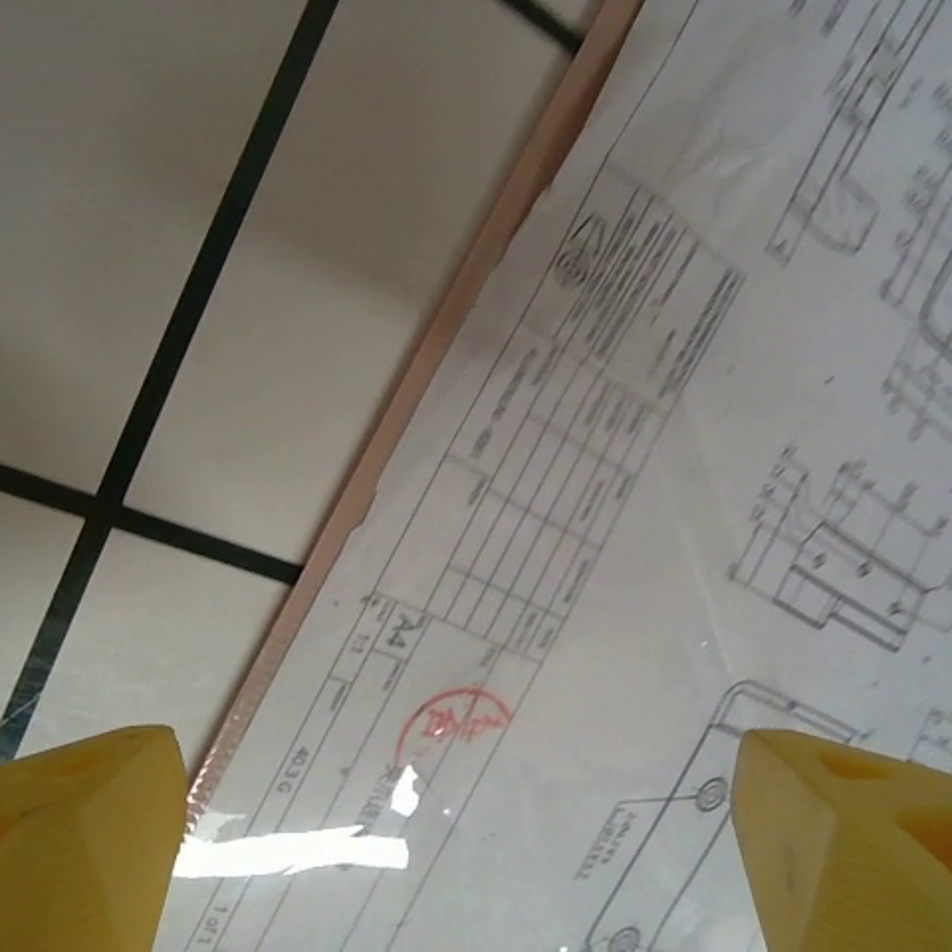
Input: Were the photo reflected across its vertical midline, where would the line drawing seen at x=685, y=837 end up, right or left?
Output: Left.
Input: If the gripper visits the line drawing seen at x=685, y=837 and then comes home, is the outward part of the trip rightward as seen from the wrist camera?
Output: Yes.
